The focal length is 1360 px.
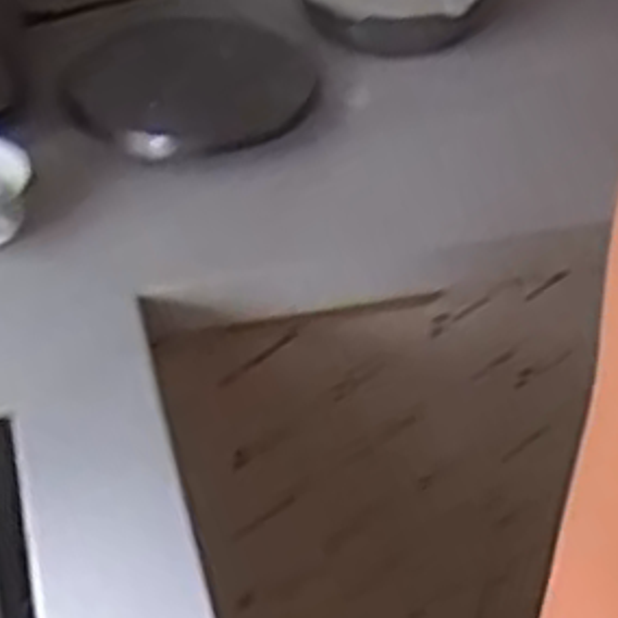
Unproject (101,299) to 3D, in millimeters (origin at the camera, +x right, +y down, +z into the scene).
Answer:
(-157, -8, 1047)

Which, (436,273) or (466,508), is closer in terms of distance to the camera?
(436,273)

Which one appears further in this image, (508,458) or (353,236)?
(508,458)

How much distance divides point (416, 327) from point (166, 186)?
0.815 ft

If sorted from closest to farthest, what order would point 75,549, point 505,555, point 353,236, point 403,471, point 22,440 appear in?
point 75,549, point 22,440, point 353,236, point 403,471, point 505,555

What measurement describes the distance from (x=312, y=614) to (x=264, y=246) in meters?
0.49

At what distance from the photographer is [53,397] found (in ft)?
3.23

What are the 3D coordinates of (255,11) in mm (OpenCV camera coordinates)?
(-58, -326, 1497)

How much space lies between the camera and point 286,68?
3.907 ft

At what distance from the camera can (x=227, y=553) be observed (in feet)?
4.40

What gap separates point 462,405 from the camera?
4.235 ft

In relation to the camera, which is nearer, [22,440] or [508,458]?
[22,440]

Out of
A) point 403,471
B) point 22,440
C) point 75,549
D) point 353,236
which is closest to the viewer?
point 75,549

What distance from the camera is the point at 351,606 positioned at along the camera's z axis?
146.3cm

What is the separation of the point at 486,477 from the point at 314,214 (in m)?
0.38

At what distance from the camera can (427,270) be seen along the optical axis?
1150 millimetres

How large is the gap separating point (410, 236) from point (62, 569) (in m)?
0.44

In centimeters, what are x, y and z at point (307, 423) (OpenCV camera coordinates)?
(-0.1, 10.5, 125.3)

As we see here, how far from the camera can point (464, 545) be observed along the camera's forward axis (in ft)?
4.76

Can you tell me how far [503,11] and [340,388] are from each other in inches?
17.41

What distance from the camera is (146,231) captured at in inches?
43.63

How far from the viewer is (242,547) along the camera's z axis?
52.55 inches

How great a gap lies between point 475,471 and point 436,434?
3.18 inches
